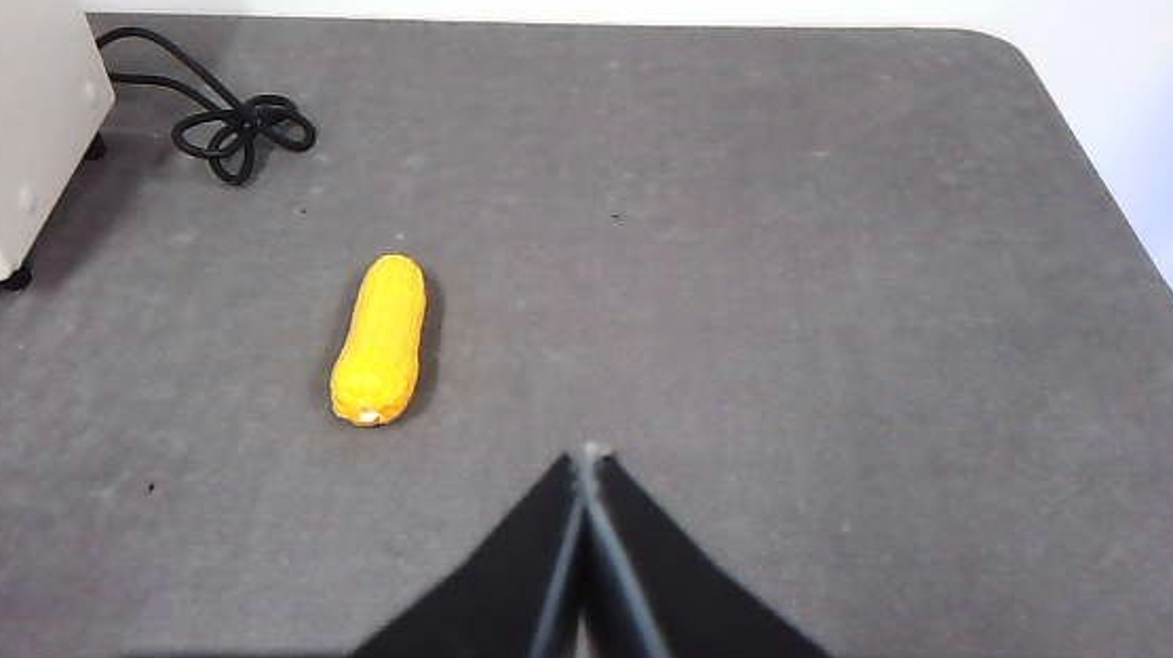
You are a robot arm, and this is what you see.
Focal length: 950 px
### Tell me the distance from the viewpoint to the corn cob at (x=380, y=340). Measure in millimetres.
535 millimetres.

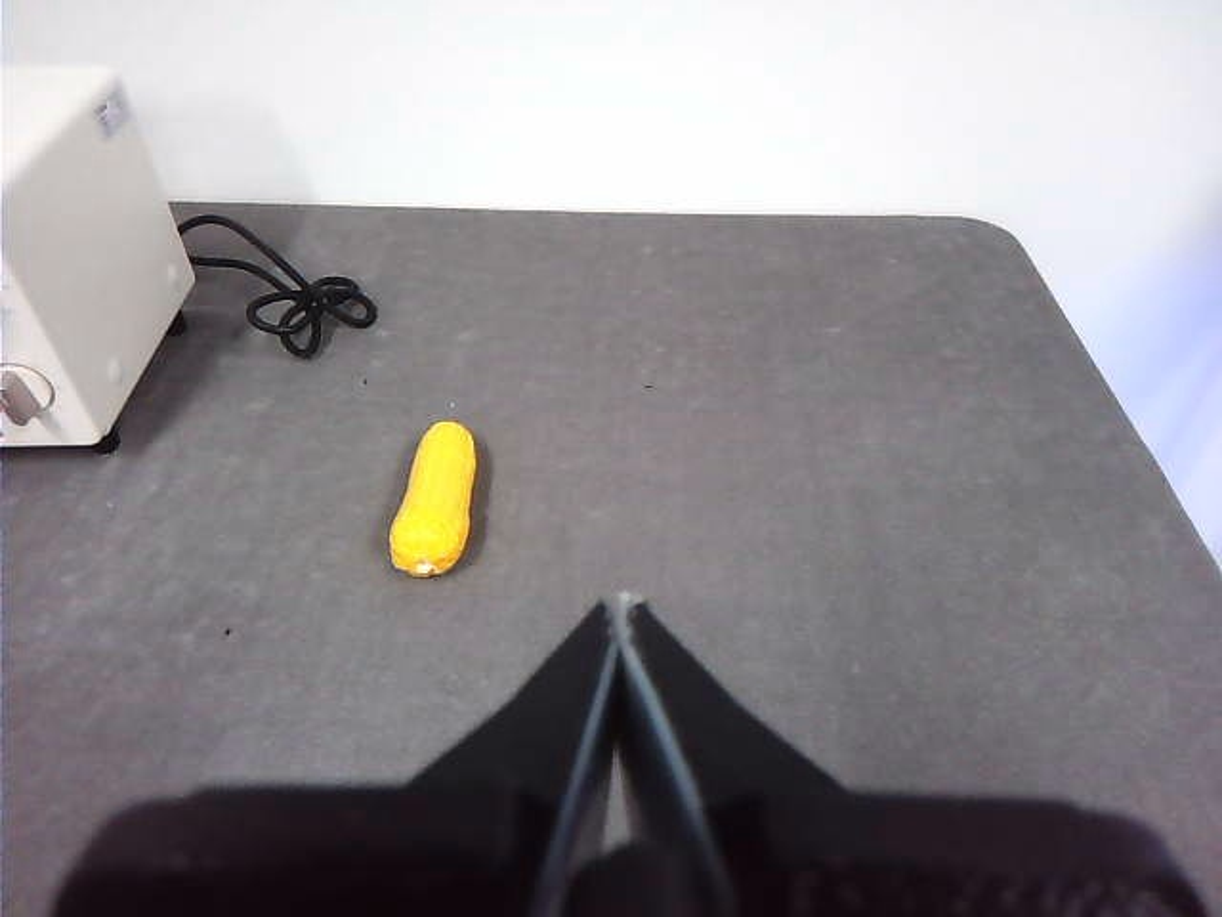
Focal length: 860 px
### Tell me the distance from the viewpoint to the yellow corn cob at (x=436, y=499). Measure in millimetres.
535 millimetres.

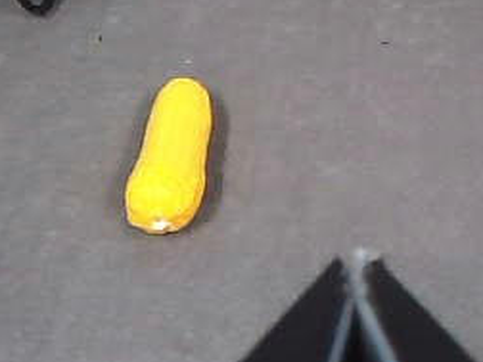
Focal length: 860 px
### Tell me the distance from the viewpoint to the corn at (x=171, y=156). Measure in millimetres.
534 millimetres.

